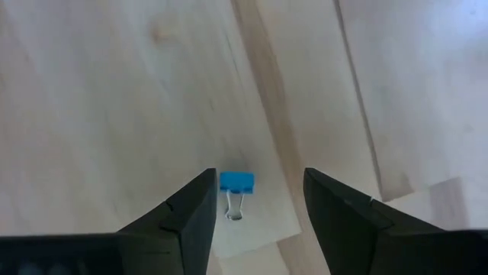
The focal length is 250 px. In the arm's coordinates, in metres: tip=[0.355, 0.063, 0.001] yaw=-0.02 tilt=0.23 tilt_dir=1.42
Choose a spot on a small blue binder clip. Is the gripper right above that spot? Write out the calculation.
Small blue binder clip: at (236, 180)
Spot straight below the gripper: (266, 172)
Offset right in the picture ~ -0.014 m
Offset up in the picture ~ -0.002 m
Picture right, in the arm's axes = (cos(yaw), sin(yaw)) = (cos(-0.02), sin(-0.02)) = (1.000, -0.020)
Picture up, in the arm's axes = (-sin(yaw), cos(yaw)) = (0.020, 1.000)
Move = offset right * picture right + offset up * picture up = -0.014 * (1.000, -0.020) + (-0.002) * (0.020, 1.000) = (-0.014, -0.002) m
Target = tip + move = (0.355, 0.063) + (-0.014, -0.002) = (0.341, 0.061) m
Distance to move = sqrt((-0.014)**2 + (-0.002)**2) = 0.014 m
Lined up (within 0.02 m)? 0.014 < 0.02, so yes
